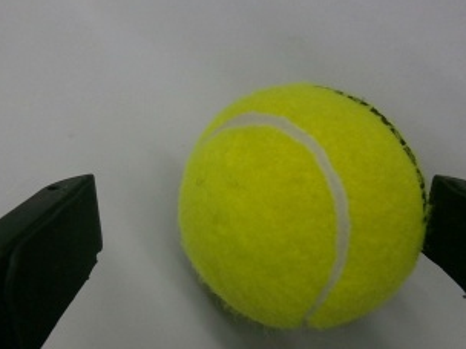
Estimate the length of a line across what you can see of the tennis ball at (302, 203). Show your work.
Real span ≈ 5.6 cm
Edges: (302, 84), (302, 325)
Apparent span = 325 - 84 = 241 px
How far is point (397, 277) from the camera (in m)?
0.072
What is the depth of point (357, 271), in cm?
6.7
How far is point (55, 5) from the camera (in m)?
0.163
